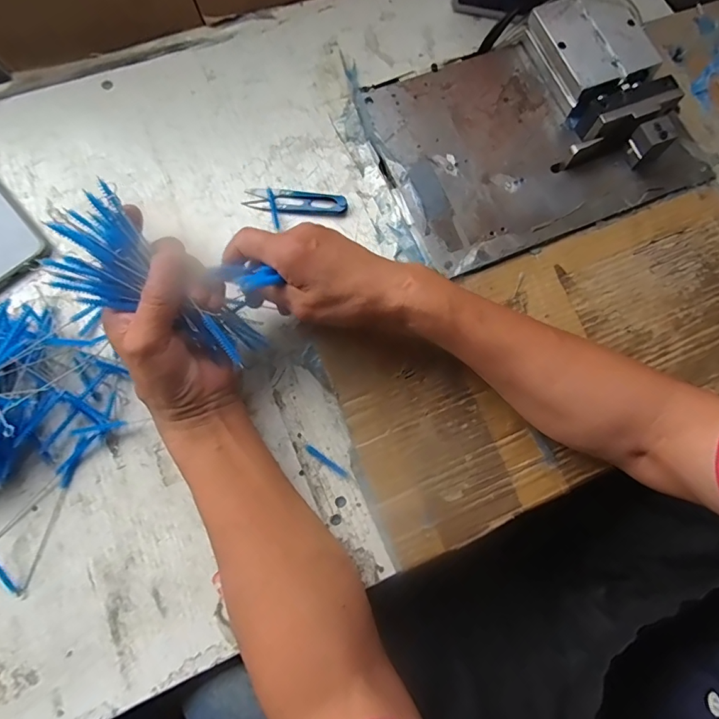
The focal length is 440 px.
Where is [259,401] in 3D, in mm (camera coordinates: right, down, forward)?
(-87, 36, 408)

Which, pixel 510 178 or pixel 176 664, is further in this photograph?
pixel 510 178

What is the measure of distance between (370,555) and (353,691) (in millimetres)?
96

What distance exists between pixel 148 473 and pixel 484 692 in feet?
1.149

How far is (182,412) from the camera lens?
0.345 m

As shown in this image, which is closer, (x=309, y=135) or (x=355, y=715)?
(x=355, y=715)

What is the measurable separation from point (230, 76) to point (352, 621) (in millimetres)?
535

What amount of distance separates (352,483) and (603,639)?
283mm

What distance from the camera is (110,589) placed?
38.7 centimetres

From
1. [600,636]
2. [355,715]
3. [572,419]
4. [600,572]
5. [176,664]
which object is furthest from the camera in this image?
[600,572]

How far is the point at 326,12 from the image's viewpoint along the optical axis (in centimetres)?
48.5

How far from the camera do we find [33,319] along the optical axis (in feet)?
1.375

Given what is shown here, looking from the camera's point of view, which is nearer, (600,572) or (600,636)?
(600,636)

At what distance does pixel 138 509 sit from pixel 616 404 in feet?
1.282

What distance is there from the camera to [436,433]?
395 mm

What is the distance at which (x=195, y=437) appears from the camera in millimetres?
347

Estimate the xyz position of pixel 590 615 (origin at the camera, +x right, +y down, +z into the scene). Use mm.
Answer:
(232, 254, 445)

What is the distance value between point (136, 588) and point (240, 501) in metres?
0.129

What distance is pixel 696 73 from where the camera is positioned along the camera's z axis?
45.0 cm

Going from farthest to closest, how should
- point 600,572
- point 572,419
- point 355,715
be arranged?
point 600,572 > point 572,419 > point 355,715

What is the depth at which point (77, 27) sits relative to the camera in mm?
486

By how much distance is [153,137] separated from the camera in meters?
0.465

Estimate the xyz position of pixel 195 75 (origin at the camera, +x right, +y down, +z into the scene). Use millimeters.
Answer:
(-178, -313, 478)
